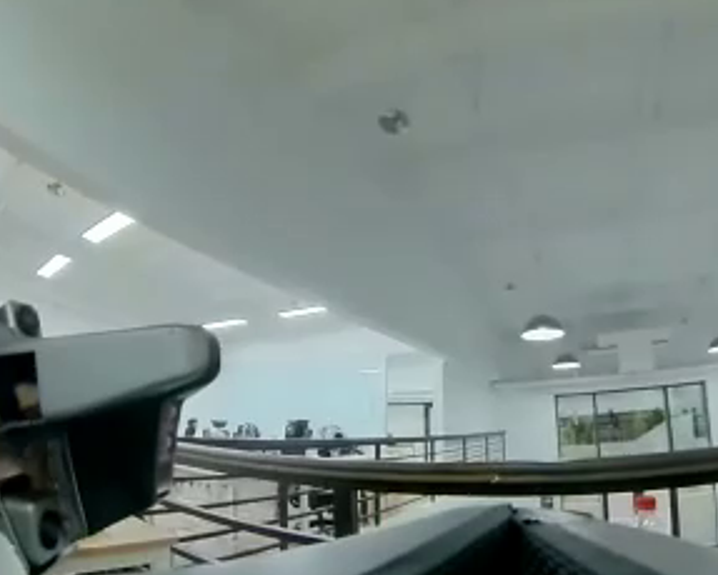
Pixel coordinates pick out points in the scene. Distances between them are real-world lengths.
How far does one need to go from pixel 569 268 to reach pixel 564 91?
2933 mm

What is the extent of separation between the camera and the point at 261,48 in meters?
2.629

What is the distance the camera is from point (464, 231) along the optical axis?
435.5 centimetres

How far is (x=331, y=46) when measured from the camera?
253.8cm

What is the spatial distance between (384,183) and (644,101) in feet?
8.303

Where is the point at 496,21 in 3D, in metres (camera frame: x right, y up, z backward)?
(0.753, 1.782, -2.118)

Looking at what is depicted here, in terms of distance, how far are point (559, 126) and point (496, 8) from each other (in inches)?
46.62

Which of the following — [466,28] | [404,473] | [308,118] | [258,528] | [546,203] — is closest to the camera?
[404,473]

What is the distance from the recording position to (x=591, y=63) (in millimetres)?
2161

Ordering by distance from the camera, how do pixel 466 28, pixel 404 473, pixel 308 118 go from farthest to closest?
pixel 308 118 → pixel 466 28 → pixel 404 473

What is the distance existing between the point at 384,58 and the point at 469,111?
79.5cm

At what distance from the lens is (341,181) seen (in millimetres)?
3678

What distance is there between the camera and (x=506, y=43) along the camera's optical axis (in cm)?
224.6

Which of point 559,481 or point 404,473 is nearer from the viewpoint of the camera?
point 559,481

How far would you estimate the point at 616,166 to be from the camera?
2951 mm

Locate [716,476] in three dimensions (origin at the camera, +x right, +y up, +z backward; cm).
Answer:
(70.2, -40.1, -47.6)

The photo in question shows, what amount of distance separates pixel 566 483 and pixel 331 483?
0.634 m

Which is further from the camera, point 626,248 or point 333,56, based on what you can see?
point 626,248

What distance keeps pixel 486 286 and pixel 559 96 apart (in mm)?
3236

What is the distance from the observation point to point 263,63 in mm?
2744

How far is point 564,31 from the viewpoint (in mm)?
2023

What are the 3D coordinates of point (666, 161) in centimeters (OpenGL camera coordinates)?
(278.1, 131.8, -268.2)

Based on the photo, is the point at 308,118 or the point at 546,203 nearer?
the point at 308,118
